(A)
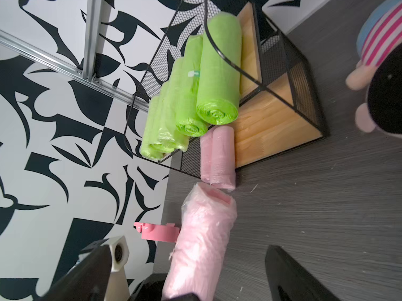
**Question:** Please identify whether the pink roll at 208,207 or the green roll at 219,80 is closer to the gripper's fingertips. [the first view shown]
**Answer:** The pink roll.

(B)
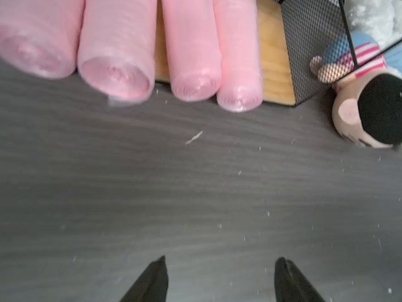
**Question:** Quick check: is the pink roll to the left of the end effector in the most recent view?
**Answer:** Yes.

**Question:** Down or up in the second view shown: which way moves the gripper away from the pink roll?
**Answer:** Down.

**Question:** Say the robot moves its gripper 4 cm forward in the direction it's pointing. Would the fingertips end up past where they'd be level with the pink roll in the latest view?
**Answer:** No.

